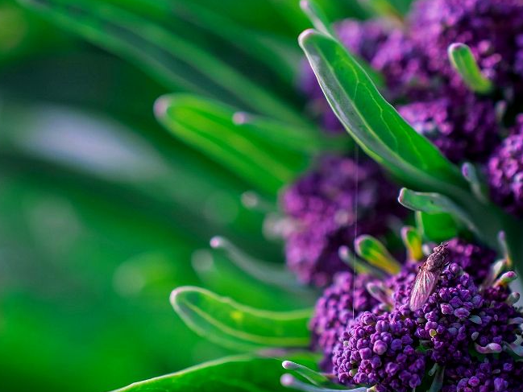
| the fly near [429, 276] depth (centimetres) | 12.2 |
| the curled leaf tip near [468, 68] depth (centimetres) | 13.3 |
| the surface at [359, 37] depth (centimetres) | 15.4 |
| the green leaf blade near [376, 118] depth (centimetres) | 12.5 |
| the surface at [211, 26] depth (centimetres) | 16.6 |
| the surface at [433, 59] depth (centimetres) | 14.3 |
